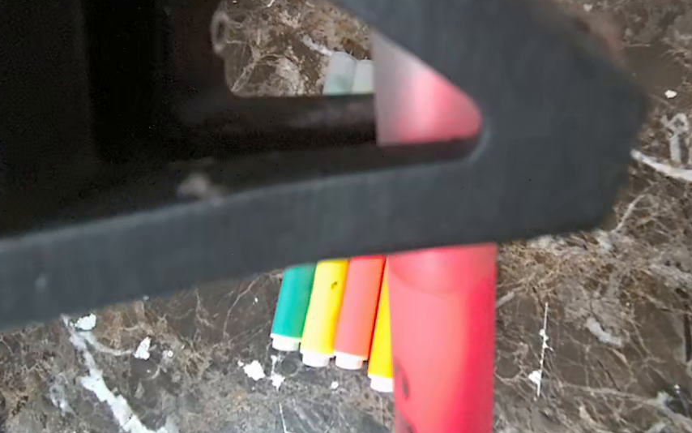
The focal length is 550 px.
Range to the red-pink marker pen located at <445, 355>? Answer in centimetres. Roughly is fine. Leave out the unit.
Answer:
8
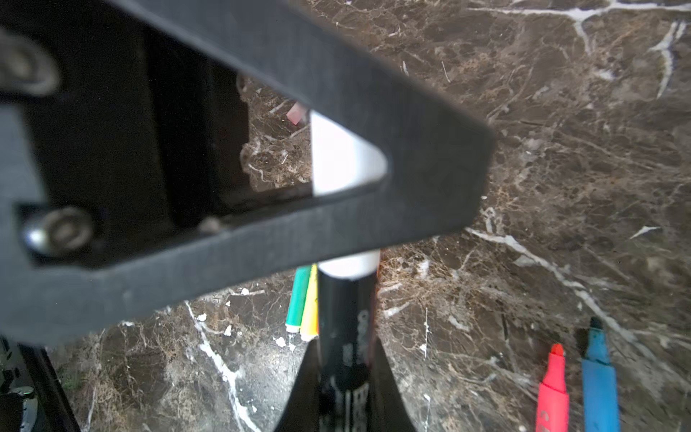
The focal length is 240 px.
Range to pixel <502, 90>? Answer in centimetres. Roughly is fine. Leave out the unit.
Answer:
23
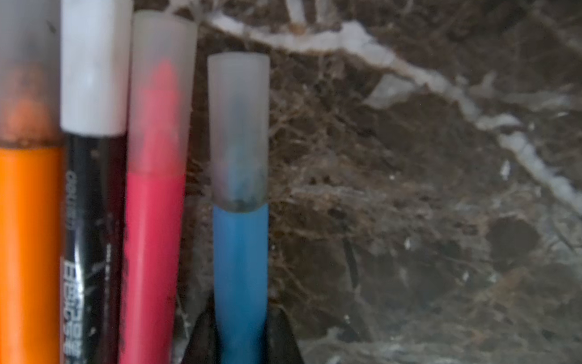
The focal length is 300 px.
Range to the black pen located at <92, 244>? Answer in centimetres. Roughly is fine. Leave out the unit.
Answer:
7
